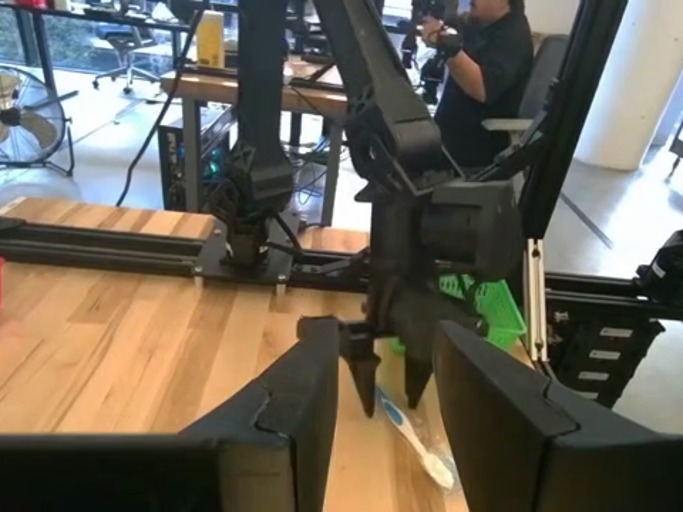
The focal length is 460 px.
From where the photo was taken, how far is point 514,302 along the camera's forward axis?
0.542 m

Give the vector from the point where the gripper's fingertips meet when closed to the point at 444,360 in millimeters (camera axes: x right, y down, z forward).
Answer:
(9, 2, -14)

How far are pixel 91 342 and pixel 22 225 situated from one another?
0.276 meters

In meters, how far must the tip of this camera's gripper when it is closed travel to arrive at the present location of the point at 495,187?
0.266

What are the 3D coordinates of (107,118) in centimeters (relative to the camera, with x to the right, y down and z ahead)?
(-191.3, -112.3, 379.5)

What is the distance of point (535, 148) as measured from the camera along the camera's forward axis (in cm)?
52.9

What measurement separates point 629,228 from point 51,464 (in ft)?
11.870

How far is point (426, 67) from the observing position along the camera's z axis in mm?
1777

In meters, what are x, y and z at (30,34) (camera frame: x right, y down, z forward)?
(-2.596, -1.849, 3.882)

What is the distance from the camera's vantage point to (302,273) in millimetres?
620

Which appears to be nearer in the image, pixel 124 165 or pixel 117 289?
pixel 117 289

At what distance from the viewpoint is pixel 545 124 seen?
0.516 metres

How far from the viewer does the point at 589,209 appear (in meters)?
3.273

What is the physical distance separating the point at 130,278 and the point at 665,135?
486.1 centimetres

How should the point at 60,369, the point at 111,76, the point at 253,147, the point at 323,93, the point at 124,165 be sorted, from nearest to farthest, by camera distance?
the point at 60,369
the point at 253,147
the point at 323,93
the point at 124,165
the point at 111,76

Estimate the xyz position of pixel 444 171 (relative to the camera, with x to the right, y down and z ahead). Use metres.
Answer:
(0.090, -0.073, 0.399)

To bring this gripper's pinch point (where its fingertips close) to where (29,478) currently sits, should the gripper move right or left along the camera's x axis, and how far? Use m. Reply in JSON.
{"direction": "left", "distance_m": 0.036}

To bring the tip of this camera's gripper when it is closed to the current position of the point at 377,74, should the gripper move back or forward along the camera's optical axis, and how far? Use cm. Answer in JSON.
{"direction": "forward", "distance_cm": 27.1}

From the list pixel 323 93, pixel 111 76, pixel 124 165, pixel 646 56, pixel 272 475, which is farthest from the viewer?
pixel 111 76

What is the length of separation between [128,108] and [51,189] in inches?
66.99

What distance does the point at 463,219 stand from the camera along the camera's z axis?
1.154 ft

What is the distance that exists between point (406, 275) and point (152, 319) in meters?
0.315

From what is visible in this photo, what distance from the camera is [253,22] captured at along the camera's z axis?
0.466 m

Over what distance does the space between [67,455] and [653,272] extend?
0.776 metres

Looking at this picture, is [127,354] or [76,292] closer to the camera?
[127,354]

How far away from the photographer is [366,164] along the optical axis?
38.6 cm

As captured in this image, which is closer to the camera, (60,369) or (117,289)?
(60,369)
